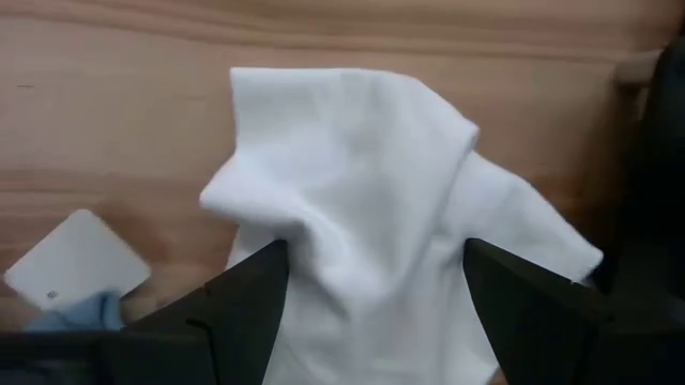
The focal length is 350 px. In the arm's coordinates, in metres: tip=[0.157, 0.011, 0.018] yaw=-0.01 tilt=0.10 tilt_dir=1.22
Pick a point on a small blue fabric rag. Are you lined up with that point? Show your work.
Small blue fabric rag: at (93, 314)
Going straight down, the gripper lands at: (383, 251)
Gap right in the picture ≈ -0.110 m
Gap up in the picture ≈ -0.035 m
Picture right, in the arm's axes = (cos(yaw), sin(yaw)) = (cos(-0.01), sin(-0.01)) = (1.000, -0.010)
Picture up, in the arm's axes = (-sin(yaw), cos(yaw)) = (0.010, 1.000)
Move = gap right × picture right + gap up × picture up = -0.110 × (1.000, -0.010) + (-0.035) × (0.010, 1.000) = (-0.110, -0.034) m
Goal = tip + move = (0.157, 0.011) + (-0.110, -0.034) = (0.047, -0.023) m
Distance to move = √((-0.110)² + (-0.034)²) = 0.115 m
Lined up (within 0.02 m)? 0.115 ≥ 0.02, so no
